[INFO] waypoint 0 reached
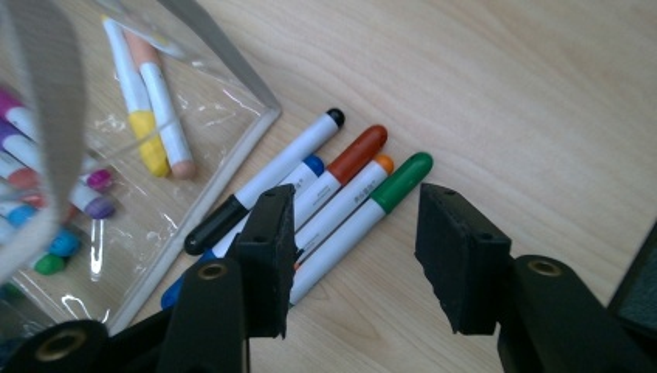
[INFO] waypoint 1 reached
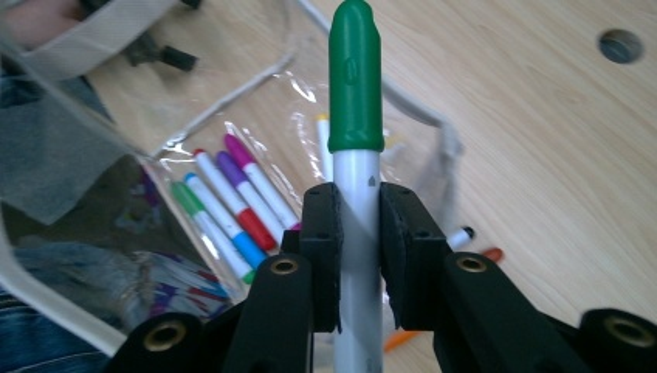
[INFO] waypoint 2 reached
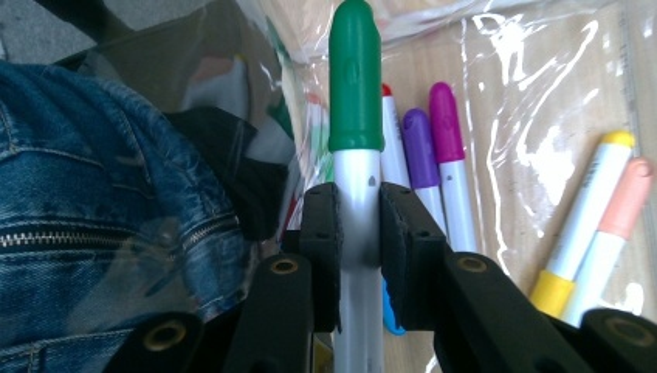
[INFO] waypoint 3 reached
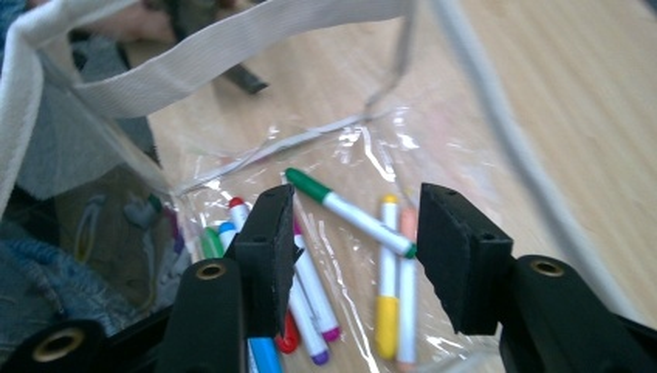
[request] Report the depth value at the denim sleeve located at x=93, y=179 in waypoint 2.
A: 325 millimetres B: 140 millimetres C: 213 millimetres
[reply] C: 213 millimetres
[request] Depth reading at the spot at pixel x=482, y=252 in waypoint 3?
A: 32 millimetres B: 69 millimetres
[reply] B: 69 millimetres
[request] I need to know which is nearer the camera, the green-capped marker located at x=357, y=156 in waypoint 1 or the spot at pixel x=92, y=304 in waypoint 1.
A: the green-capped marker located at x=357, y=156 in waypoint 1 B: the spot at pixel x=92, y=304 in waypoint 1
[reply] A: the green-capped marker located at x=357, y=156 in waypoint 1
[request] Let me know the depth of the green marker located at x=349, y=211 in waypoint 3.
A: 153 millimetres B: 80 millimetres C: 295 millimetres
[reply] C: 295 millimetres
